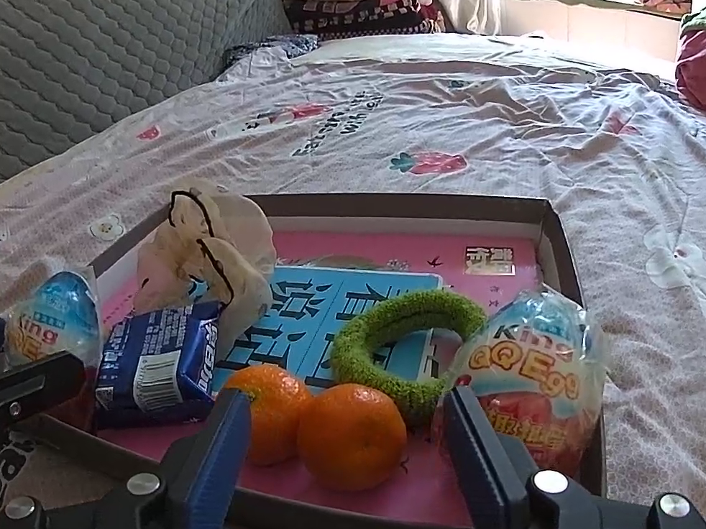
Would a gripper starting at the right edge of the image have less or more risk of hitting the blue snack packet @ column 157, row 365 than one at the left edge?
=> less
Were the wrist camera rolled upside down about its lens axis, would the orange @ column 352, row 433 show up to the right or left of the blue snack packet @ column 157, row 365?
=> left
